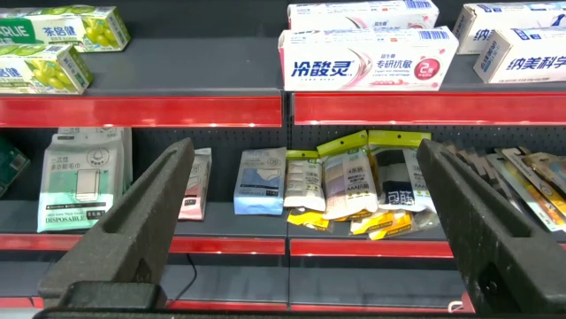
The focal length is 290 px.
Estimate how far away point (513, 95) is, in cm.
35.2
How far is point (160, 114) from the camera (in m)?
0.367
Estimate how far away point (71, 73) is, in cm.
34.7
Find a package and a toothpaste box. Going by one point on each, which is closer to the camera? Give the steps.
Package: at (260, 182), depth ≈ 72.5 cm
Toothpaste box: at (363, 58), depth ≈ 31.9 cm
Comparison: 31.9 < 72.5
Closer to the camera: toothpaste box
